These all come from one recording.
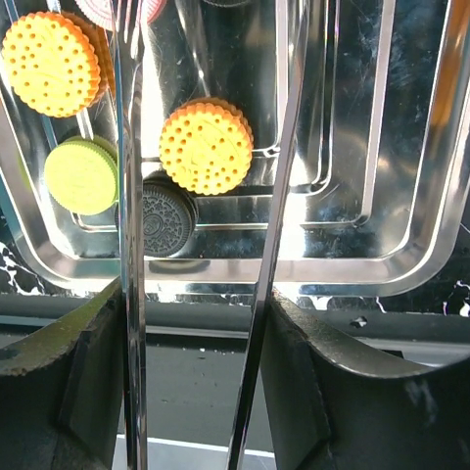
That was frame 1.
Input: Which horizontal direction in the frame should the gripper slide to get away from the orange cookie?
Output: Right
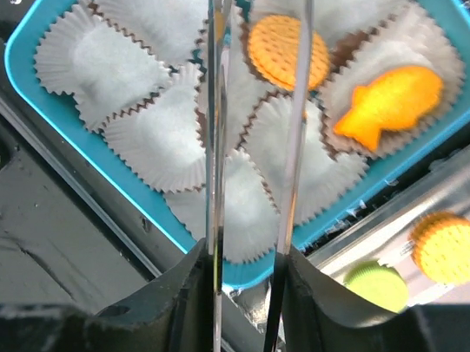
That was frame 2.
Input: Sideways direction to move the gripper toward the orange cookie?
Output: Right
